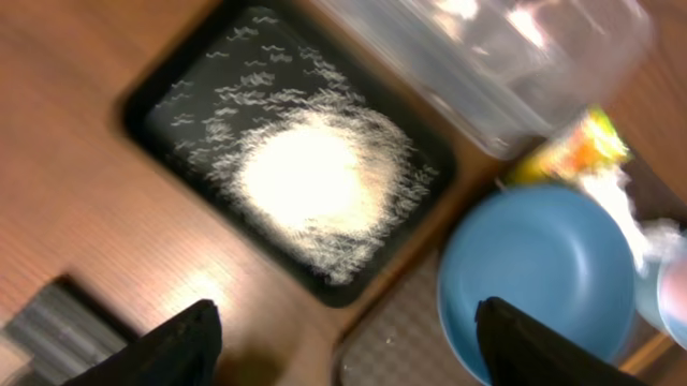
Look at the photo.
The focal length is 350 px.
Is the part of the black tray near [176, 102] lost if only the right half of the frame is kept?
Yes
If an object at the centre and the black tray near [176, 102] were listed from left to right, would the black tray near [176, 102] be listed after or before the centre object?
Before
